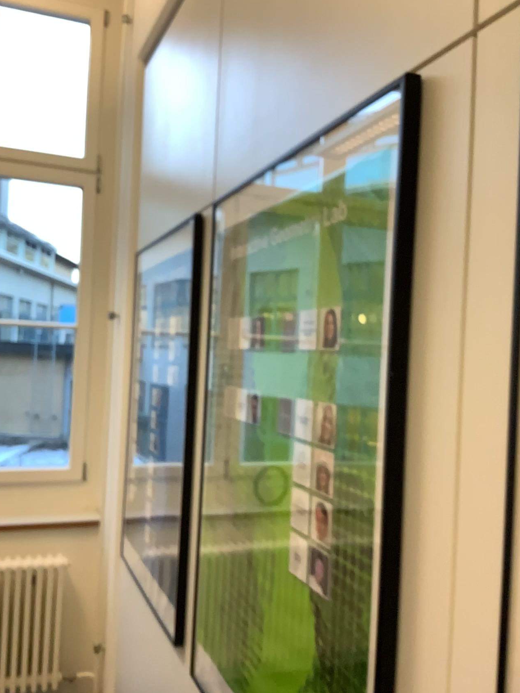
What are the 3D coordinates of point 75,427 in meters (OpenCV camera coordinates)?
(-0.97, 0.43, 3.50)

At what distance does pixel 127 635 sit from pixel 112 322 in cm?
129

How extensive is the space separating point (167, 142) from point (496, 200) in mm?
1747

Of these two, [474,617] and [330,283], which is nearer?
[474,617]

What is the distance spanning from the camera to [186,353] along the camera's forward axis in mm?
1970

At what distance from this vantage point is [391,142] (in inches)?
39.9

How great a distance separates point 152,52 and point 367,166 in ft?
5.94

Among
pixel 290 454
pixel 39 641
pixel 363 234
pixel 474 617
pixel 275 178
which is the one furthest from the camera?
pixel 39 641

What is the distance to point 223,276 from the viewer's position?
1717 millimetres

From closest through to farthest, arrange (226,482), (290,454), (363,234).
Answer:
(363,234)
(290,454)
(226,482)

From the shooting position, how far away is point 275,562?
1.33 m

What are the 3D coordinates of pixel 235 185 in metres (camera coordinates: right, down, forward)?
(-0.06, -0.42, 1.71)

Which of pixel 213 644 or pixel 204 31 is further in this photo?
pixel 204 31

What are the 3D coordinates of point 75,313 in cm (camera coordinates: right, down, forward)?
(-99, -18, 355)

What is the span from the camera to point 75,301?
3.56m

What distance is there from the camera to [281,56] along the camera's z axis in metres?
1.48

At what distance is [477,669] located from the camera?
0.81 meters

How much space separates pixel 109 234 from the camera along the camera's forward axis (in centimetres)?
318

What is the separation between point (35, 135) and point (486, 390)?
4.79 m

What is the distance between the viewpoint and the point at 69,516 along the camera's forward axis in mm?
3281

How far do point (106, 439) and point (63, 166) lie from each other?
1.48 metres

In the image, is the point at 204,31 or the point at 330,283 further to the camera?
the point at 204,31

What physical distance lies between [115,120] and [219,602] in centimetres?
241
